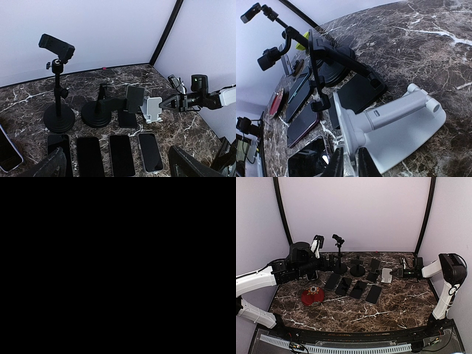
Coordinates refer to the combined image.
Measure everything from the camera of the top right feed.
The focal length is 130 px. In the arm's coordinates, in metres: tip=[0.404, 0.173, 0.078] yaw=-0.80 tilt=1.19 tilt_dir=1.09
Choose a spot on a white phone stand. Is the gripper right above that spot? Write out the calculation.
White phone stand: pixel (409, 134)
Where the gripper would land: (380, 156)
Gap right in the picture ≈ 0.037 m
Gap up in the picture ≈ 0.018 m
Picture right, in the arm's axes = (cos(yaw), sin(yaw)) = (cos(-0.80), sin(-0.80)) = (0.697, -0.717)
Picture up, in the arm's axes = (-sin(yaw), cos(yaw)) = (0.717, 0.697)
Move = gap right × picture right + gap up × picture up = 0.037 × (0.697, -0.717) + 0.018 × (0.717, 0.697) = (0.039, -0.014) m
New position = tip + move = (0.404, 0.173) + (0.039, -0.014) = (0.443, 0.159) m
Length of the move = √(0.039² + (-0.014)²) = 0.041 m
Lined up (within 0.02 m)? 0.041 ≥ 0.02, so no
